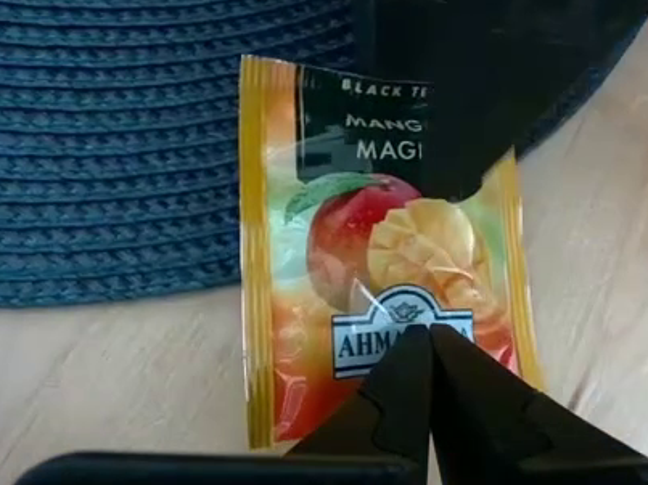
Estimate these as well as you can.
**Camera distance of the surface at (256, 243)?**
about 10.3 centimetres

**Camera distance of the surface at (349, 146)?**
about 11.1 centimetres

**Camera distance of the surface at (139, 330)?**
about 9.7 centimetres

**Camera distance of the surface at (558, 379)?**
about 10.4 centimetres

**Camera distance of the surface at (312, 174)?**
about 10.8 centimetres

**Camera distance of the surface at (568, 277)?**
about 10.9 centimetres

